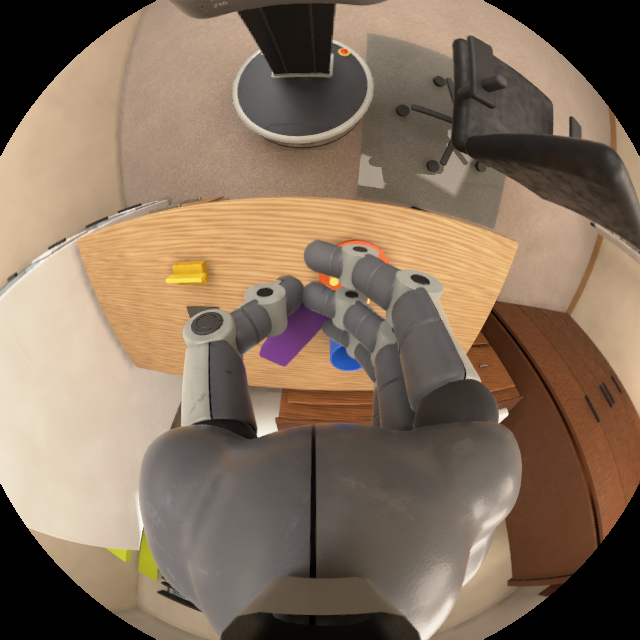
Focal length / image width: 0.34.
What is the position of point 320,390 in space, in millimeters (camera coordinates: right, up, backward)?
(2, -298, -883)

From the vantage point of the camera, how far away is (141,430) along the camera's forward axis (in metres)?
0.809

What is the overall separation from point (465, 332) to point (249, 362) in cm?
79.1

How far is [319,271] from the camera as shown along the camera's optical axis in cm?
12.9

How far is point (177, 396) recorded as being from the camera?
48.78 inches

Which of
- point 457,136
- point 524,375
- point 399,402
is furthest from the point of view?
point 524,375

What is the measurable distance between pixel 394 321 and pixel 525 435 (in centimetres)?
153.0

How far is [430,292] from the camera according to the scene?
80 mm

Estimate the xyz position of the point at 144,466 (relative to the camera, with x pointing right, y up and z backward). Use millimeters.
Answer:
(-41, -34, -30)

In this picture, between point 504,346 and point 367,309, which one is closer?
point 367,309

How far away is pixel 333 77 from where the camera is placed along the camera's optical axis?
0.470 m

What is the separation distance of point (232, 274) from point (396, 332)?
53.7cm

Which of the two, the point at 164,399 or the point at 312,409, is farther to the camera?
the point at 164,399

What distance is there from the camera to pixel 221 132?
0.773m

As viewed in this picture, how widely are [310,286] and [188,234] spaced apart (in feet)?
1.626

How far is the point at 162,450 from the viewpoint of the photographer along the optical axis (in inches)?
1.28

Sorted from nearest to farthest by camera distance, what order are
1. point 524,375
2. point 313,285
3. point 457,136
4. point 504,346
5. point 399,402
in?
point 399,402 < point 313,285 < point 457,136 < point 524,375 < point 504,346

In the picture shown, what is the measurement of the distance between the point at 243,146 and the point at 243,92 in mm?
359

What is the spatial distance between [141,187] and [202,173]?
508 millimetres

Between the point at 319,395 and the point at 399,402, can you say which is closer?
the point at 399,402

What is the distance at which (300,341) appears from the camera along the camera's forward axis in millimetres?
183

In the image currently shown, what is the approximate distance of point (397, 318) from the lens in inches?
3.17

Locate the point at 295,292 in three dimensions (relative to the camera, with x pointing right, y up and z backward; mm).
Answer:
(-16, 18, -141)
